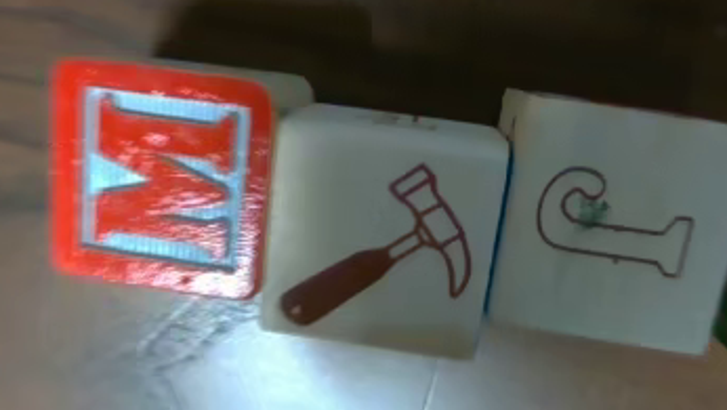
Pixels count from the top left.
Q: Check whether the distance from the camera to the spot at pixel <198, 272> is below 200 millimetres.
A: Yes
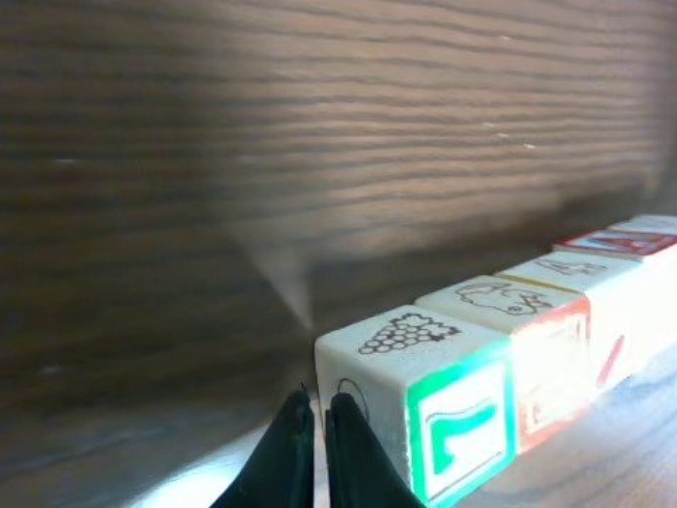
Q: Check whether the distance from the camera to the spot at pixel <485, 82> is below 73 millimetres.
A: No
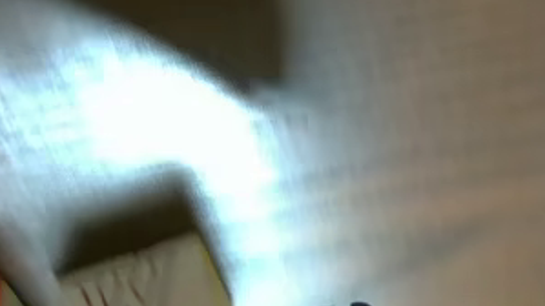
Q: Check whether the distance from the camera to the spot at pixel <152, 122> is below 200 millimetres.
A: Yes
